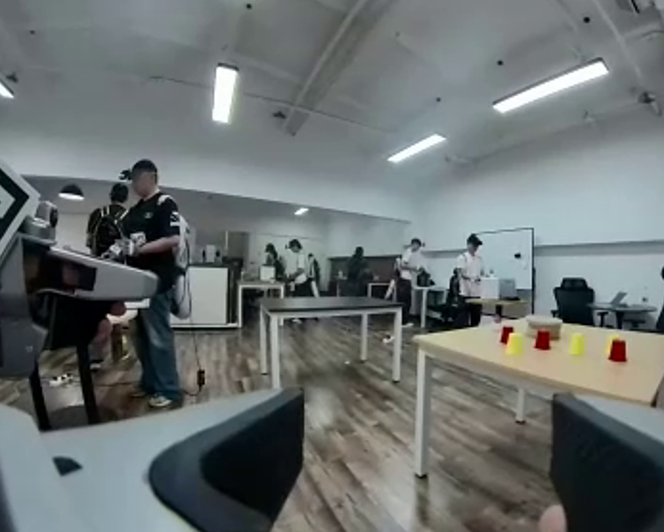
What's the depth of point 492,201 in this frame, in feet?
Roughly 13.3 feet.
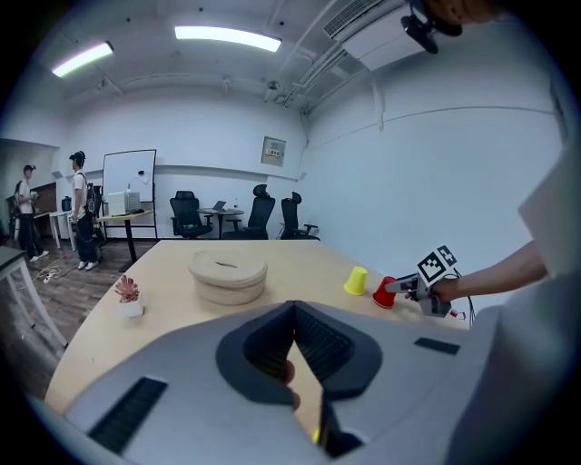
What's the depth of point 227,199 in this frame, in feet?
Roughly 8.1 feet.
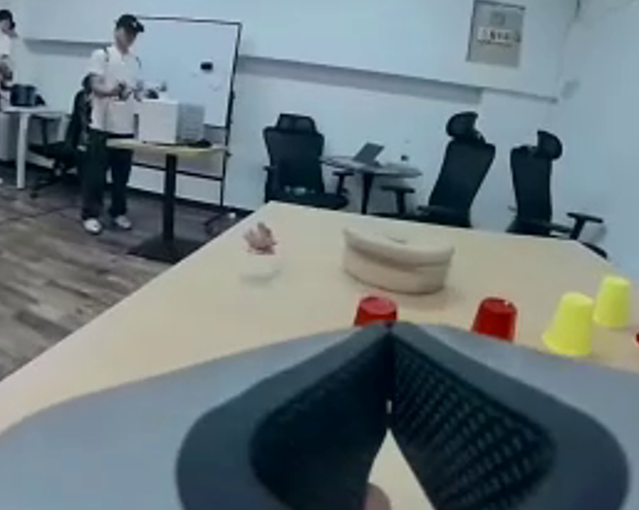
What's the depth of point 95,191 in this frame, in feet?
Roughly 8.4 feet.
